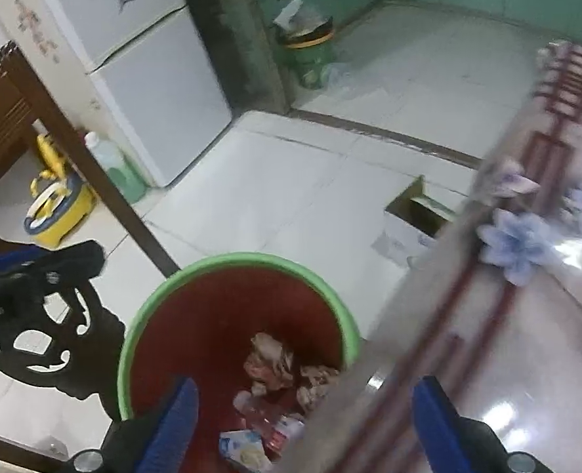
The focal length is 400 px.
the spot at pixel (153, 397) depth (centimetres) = 40.0
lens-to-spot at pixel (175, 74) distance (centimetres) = 144.8
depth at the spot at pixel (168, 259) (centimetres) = 55.2
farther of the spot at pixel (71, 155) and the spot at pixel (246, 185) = spot at pixel (246, 185)
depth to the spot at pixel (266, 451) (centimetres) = 46.0
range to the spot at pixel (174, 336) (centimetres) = 44.0
